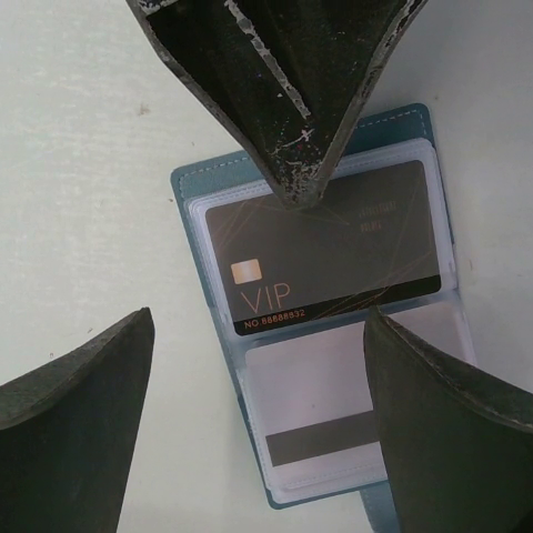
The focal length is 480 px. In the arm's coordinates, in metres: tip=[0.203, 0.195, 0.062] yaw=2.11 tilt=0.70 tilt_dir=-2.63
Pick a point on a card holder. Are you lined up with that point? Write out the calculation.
Card holder: pixel (298, 267)
Where the gripper would land, going straight down: (254, 289)
Offset right in the image ≈ 0.017 m
Offset up in the image ≈ 0.009 m
Image right, in the arm's axes = (cos(yaw), sin(yaw)) = (cos(2.11), sin(2.11)) = (-0.513, 0.858)
Image up, in the arm's axes = (-sin(yaw), cos(yaw)) = (-0.858, -0.513)
Move = offset right * image right + offset up * image up = 0.017 * (-0.513, 0.858) + 0.009 * (-0.858, -0.513) = (-0.016, 0.010) m
Target = tip + move = (0.203, 0.195) + (-0.016, 0.010) = (0.187, 0.205) m
Distance to move = sqrt((-0.016)^2 + 0.010^2) = 0.019 m
Lined up (within 0.02 m)? 0.019 < 0.02, so yes
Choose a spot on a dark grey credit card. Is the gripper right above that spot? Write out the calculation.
Dark grey credit card: pixel (338, 258)
Where the gripper would land, going straight down: (254, 289)
Offset right in the image ≈ 0.032 m
Offset up in the image ≈ 0.013 m
Image right, in the arm's axes = (cos(yaw), sin(yaw)) = (cos(2.11), sin(2.11)) = (-0.513, 0.858)
Image up, in the arm's axes = (-sin(yaw), cos(yaw)) = (-0.858, -0.513)
Move = offset right * image right + offset up * image up = 0.032 * (-0.513, 0.858) + 0.013 * (-0.858, -0.513) = (-0.028, 0.021) m
Target = tip + move = (0.203, 0.195) + (-0.028, 0.021) = (0.175, 0.216) m
Distance to move = sqrt((-0.028)^2 + 0.021^2) = 0.035 m
Lined up (within 0.02 m)? 0.035 >= 0.02, so no
